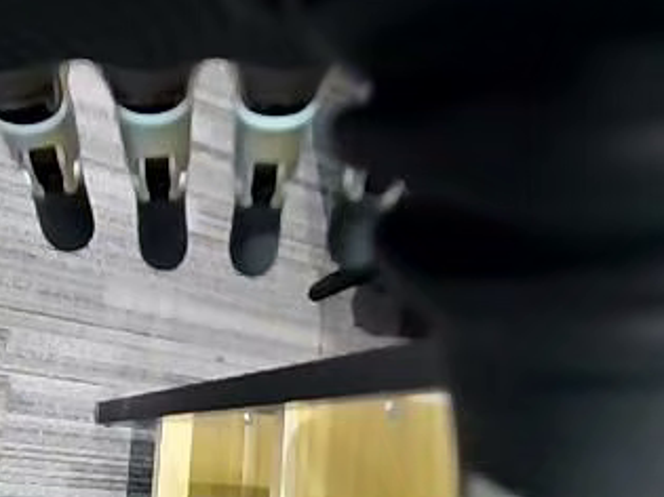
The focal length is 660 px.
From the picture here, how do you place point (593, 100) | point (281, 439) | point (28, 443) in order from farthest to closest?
1. point (28, 443)
2. point (281, 439)
3. point (593, 100)

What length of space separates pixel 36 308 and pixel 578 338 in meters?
0.619

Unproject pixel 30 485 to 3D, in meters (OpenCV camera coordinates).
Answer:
(-0.274, 0.214, 0.550)

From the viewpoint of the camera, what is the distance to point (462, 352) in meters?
0.066

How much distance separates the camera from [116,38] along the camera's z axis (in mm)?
82

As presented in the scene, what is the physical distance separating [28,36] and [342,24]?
0.042m

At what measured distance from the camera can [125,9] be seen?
76mm

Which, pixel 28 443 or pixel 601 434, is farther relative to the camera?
pixel 28 443

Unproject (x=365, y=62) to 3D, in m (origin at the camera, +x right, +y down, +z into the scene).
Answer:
(0.003, -0.017, 0.066)

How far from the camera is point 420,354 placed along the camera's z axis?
11.24 inches

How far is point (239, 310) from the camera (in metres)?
0.730

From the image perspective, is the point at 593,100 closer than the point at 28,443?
Yes

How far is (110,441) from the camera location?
60.4 centimetres

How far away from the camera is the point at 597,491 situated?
0.206 ft

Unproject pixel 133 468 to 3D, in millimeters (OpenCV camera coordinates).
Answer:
(-195, 216, 611)

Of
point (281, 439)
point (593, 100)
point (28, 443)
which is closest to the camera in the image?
point (593, 100)

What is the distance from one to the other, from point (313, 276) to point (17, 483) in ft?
1.337

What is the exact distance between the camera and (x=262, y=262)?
162 millimetres

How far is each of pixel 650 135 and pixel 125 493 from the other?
63.8 centimetres

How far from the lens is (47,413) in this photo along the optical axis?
1.891 ft

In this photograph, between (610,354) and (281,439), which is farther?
(281,439)

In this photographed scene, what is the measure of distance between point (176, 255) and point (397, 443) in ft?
1.018

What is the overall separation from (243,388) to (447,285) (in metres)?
0.350
